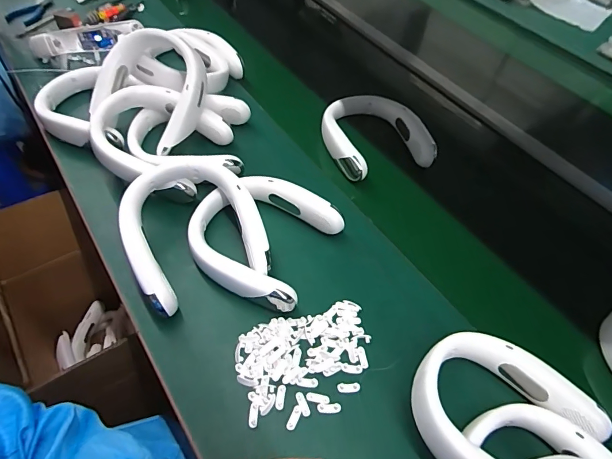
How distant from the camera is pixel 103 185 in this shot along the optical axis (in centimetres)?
63.1

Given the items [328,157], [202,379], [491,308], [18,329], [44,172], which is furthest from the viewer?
[44,172]

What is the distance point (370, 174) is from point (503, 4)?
3.507 feet

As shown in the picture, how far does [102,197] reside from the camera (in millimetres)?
609

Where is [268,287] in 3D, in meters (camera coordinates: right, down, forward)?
(-0.050, 0.077, 0.516)

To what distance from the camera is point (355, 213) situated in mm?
698

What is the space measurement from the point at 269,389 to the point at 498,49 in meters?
1.502

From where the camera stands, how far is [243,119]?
30.15 inches

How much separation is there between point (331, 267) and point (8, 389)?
417 millimetres

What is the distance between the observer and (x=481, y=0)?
1.397 meters

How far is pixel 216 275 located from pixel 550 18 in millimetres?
1381

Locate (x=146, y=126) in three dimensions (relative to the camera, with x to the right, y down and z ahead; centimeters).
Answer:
(-29.2, -19.0, 70.3)

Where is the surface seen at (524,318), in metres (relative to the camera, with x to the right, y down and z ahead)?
(0.351, 0.143, 0.635)

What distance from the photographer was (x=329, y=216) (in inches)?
24.53

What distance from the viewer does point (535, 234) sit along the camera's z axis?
0.958m

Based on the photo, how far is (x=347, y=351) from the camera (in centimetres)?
52.7

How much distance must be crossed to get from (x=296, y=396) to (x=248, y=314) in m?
0.126

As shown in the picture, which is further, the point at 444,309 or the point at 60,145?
the point at 60,145

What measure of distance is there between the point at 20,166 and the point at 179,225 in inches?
39.41

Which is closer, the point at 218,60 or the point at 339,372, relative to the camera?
the point at 339,372

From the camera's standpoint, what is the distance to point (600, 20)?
1.311m

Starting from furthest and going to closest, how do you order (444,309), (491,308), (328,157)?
(328,157)
(491,308)
(444,309)

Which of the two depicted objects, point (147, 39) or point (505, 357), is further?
point (147, 39)
